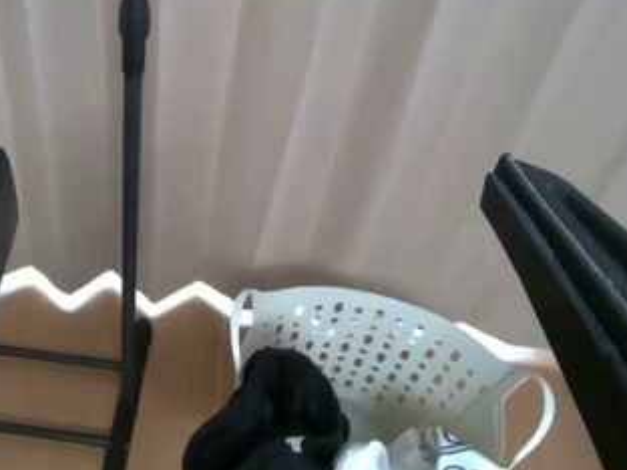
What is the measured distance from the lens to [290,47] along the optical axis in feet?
3.268

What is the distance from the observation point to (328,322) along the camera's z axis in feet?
3.949

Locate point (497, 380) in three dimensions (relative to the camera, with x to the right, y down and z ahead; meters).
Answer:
(0.288, 0.232, 1.109)

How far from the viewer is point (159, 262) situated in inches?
51.88

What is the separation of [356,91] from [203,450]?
1.965 feet

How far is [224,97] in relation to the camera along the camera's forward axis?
107.8 centimetres

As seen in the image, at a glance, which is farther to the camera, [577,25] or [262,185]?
[262,185]

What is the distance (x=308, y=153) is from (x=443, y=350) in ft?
1.354

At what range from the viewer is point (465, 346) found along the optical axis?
1154mm

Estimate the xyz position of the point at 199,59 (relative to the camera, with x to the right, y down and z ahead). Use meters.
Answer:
(-0.177, -0.275, 0.994)

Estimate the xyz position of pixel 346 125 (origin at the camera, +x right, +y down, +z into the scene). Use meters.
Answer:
(0.053, -0.185, 1.114)

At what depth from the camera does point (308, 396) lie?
91.5cm

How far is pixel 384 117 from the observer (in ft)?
3.588

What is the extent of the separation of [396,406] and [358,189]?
423mm

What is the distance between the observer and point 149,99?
102.5cm

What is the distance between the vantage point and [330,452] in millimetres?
899

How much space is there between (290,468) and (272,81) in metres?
0.581

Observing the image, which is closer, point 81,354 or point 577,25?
point 577,25

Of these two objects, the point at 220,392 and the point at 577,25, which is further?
the point at 220,392

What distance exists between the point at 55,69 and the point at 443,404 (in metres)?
0.874

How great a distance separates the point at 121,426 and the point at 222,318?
1.169 feet
